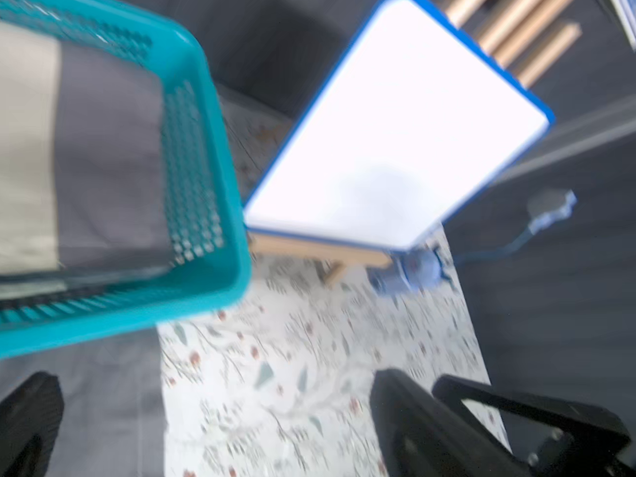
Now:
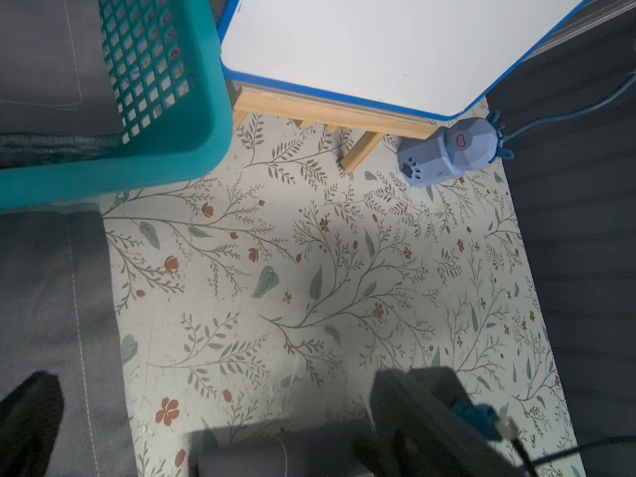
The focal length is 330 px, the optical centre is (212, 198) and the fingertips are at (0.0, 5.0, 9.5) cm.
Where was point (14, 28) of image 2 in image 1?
[116, 199]
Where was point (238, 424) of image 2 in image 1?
out of view
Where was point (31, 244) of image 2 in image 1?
[115, 343]
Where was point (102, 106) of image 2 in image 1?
[163, 244]
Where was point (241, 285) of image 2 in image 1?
[245, 377]
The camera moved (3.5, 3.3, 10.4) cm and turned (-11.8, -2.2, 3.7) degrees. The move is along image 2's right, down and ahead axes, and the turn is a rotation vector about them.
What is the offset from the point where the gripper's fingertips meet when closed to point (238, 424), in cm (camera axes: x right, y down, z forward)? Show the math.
In image 1: out of view, so can't triangulate
Depth by eye ≈ 24.6 cm
Right of the camera ≈ 1.9 cm
Down from the camera ≈ 15.8 cm
Offset = (right, down, depth) - fingertips = (1.9, 15.8, 24.6) - (0.0, 5.0, 9.5) = (1.9, 10.8, 15.1) cm
Between the fingers? no
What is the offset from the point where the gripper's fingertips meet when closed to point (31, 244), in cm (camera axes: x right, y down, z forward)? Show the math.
In image 1: (115, 343)
Lens distortion: small
With the camera's turn undone = (115, 343) rotated by (11.8, 2.2, -3.7) degrees = (141, 272)
Shift in x = 141 - 31 = 110 px
Pixels from centre = 141 - 212 = -71 px
Depth = (focal length · move right - pixels from centre · move ahead) / shift = (330 · 3.5 - (-71) · 10.4) / 110 = (1155 - (-738.4)) / 110 = 1893.4 / 110 = 17.2 cm
Right of the camera = (x - centre x) · depth / focal length = (31 - 212) · 17.2 / 330 = -9.4 cm
Down from the camera = (y - centre y) · depth / focal length = (244 - 198) · 17.2 / 330 = 2.4 cm
Offset = (right, down, depth) - fingertips = (-9.4, 2.4, 17.2) - (0.0, 5.0, 9.5) = (-9.4, -2.6, 7.7) cm
Between the fingers? no
